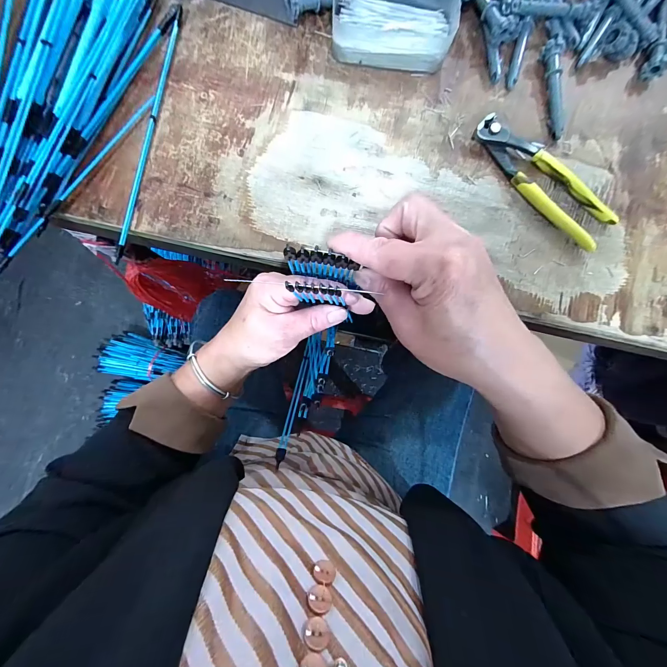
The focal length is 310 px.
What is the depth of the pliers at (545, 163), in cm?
30.3
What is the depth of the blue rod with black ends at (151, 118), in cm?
29.4
